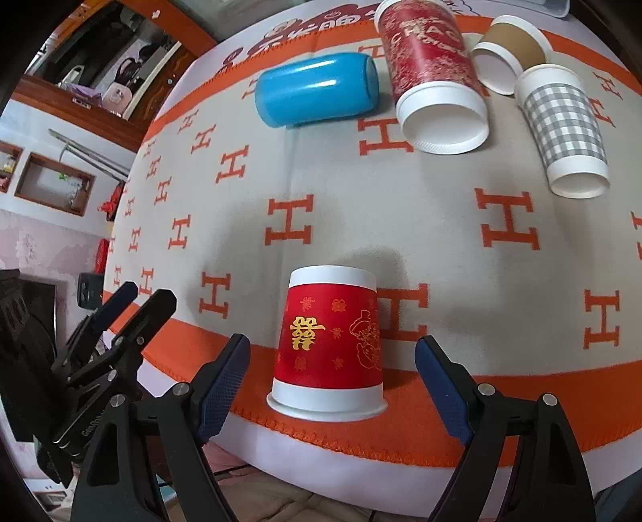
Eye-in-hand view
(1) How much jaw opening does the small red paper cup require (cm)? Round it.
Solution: About 6 centimetres.
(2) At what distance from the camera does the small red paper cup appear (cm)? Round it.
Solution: About 12 centimetres.
